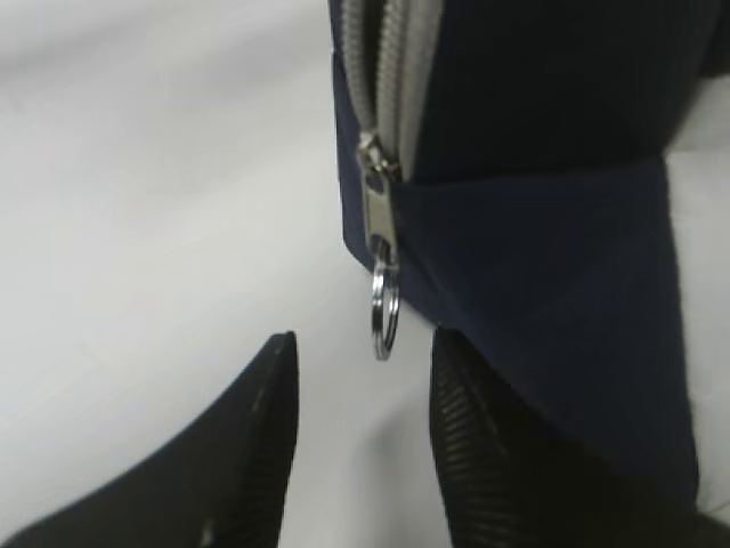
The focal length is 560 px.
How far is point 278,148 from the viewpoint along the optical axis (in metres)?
0.284

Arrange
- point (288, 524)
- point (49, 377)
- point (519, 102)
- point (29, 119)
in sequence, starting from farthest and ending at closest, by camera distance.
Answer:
point (29, 119) → point (49, 377) → point (288, 524) → point (519, 102)

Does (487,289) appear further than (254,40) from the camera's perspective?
No

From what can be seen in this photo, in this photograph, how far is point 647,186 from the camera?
0.110m

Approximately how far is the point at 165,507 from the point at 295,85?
0.959ft

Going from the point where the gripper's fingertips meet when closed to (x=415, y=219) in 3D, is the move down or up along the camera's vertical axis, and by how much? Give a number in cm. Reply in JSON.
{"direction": "up", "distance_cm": 3.2}

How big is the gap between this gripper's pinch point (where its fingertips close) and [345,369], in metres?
0.077

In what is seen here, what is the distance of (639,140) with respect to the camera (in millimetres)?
103

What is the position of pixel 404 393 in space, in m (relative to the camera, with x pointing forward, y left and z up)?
(0.186, -0.012, -0.047)

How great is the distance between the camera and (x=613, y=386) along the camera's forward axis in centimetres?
12.6

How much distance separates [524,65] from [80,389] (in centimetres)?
18.9

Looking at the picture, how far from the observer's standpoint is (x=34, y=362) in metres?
0.214

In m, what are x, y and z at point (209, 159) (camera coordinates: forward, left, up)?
(0.287, 0.081, 0.048)

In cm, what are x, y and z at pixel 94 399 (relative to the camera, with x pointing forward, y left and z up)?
(20.0, 9.7, -5.2)

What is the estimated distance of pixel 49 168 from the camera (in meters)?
0.298

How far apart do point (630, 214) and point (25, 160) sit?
31.1 cm

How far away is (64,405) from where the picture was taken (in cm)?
20.0

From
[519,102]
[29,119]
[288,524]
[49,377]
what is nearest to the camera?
[519,102]

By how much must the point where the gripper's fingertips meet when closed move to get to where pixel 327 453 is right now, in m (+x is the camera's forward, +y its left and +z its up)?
(0.057, 0.012, -0.038)

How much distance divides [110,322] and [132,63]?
22.0 cm

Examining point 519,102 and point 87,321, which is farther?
point 87,321

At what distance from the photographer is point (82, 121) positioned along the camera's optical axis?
12.83 inches

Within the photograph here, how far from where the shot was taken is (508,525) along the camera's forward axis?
6.5cm

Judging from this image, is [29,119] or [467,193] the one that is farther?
[29,119]

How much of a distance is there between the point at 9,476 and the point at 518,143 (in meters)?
0.191

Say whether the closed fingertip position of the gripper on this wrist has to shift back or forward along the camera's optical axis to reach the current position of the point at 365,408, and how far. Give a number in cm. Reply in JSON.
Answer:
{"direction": "forward", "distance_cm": 6.5}

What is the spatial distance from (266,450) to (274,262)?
0.489 ft
